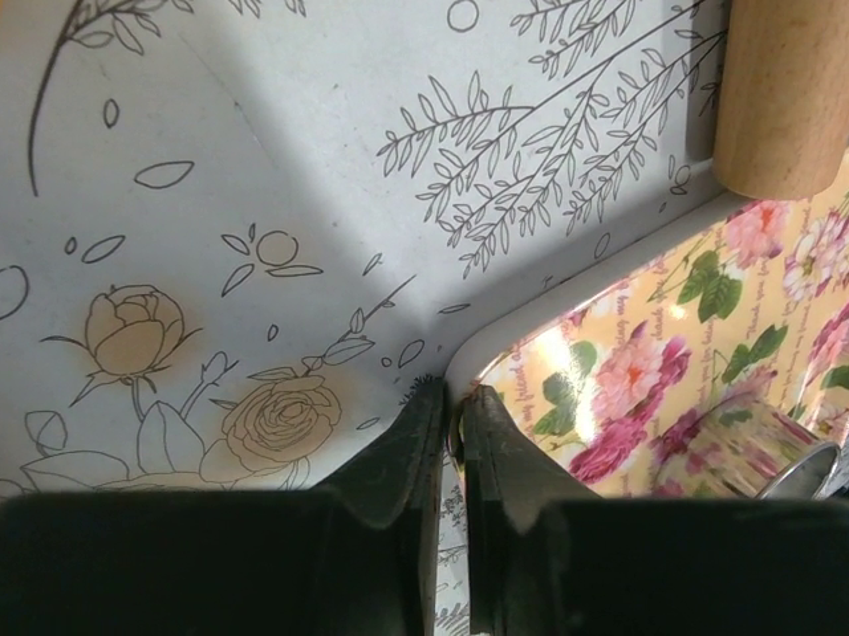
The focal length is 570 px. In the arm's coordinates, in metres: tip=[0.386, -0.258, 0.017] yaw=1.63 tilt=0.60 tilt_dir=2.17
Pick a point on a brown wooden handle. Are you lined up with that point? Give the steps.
Brown wooden handle: at (801, 43)
Where the gripper would land, going straight down: (449, 385)
Gap right in the image: about 0.071 m
Gap up in the image: about 0.083 m
Image right, in the arm's axes = (cos(yaw), sin(yaw)) = (cos(1.63), sin(1.63)) = (-0.059, 0.998)
Image up, in the arm's axes = (-sin(yaw), cos(yaw)) = (-0.998, -0.059)
Move = gap right * image right + gap up * image up = 0.071 * (-0.059, 0.998) + 0.083 * (-0.998, -0.059) = (-0.087, 0.066) m
Target = tip + move = (0.386, -0.258) + (-0.087, 0.066) = (0.299, -0.192) m
Length of the move = sqrt((-0.087)^2 + 0.066^2) = 0.109 m
Lined up (within 0.02 m)? 0.109 >= 0.02, so no
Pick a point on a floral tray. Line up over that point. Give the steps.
Floral tray: at (743, 305)
Where the gripper would land, going straight down: (449, 385)
Gap right in the image: about 0.118 m
Gap up in the image: about -0.008 m, ignoring height (the point only appears above the landing spot because of the viewpoint)
Image right, in the arm's axes = (cos(yaw), sin(yaw)) = (cos(1.63), sin(1.63)) = (-0.059, 0.998)
Image up, in the arm's axes = (-sin(yaw), cos(yaw)) = (-0.998, -0.059)
Move = gap right * image right + gap up * image up = 0.118 * (-0.059, 0.998) + (-0.008) * (-0.998, -0.059) = (0.001, 0.118) m
Target = tip + move = (0.386, -0.258) + (0.001, 0.118) = (0.387, -0.140) m
Length of the move = sqrt(0.001^2 + 0.118^2) = 0.118 m
Lined up before the move (within 0.02 m)? 0.118 >= 0.02, so no
